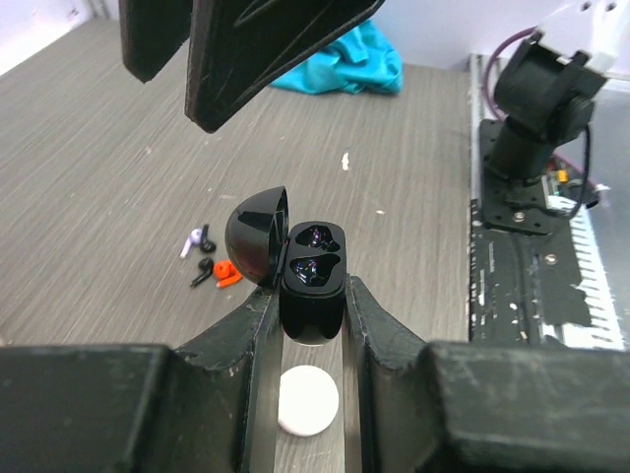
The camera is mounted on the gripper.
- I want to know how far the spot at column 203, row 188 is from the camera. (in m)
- I'd say 0.441 meters.
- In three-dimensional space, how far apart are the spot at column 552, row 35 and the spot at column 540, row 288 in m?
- I get 0.232 meters.
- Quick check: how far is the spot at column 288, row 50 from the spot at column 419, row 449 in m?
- The distance is about 0.133 meters.
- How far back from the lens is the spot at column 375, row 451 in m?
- Approximately 0.071 meters.
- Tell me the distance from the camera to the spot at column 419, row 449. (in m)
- Somewhere near 0.048 meters.
